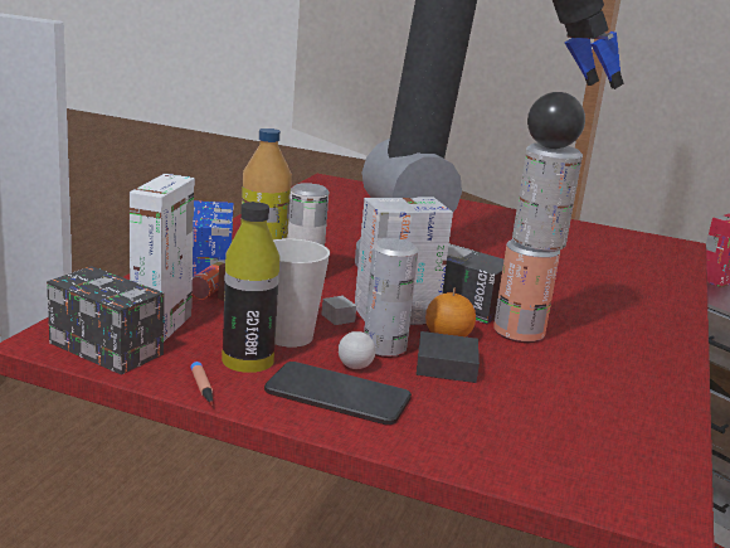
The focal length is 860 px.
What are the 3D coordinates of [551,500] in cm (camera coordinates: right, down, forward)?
(16.9, 20.5, 78.6)

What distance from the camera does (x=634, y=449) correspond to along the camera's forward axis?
0.884 meters

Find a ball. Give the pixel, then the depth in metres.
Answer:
(556, 120), 0.995 metres

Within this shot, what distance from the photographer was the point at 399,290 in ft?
3.245

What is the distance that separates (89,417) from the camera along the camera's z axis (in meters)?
2.522

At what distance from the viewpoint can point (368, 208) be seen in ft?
3.564

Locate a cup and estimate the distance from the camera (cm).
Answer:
(298, 290), 99.1 cm

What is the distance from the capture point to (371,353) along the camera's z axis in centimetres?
97.3

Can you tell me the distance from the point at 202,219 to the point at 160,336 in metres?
0.284

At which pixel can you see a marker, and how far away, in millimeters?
[203,381], 904 millimeters

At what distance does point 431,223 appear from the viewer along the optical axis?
1.071 metres

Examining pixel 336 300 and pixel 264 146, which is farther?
pixel 264 146

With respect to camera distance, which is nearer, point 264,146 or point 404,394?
point 404,394

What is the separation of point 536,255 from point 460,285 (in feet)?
0.432

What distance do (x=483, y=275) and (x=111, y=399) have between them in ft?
1.620

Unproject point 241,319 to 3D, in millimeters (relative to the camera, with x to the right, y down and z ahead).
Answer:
(-135, 49, 934)

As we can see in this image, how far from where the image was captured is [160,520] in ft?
6.949

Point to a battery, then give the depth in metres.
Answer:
(207,281), 1.119 metres

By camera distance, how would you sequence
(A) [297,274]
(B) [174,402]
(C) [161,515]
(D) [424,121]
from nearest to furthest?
1. (B) [174,402]
2. (A) [297,274]
3. (D) [424,121]
4. (C) [161,515]

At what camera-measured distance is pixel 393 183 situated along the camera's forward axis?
3.926 ft

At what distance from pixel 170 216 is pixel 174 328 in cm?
14.6
